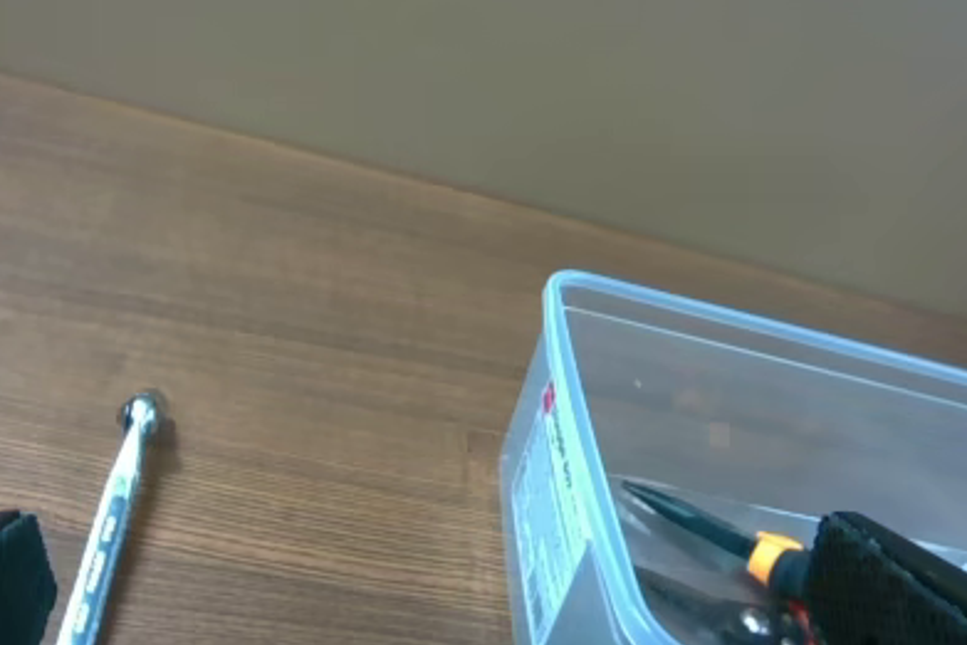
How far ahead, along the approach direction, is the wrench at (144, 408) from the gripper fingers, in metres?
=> approx. 0.186 m
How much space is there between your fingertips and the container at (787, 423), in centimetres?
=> approx. 32.6 cm
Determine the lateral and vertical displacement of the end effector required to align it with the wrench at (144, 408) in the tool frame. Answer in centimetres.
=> left 11.4 cm, down 11.6 cm
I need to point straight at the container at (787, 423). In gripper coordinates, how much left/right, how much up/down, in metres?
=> right 0.164 m, down 0.158 m
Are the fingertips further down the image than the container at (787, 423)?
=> yes
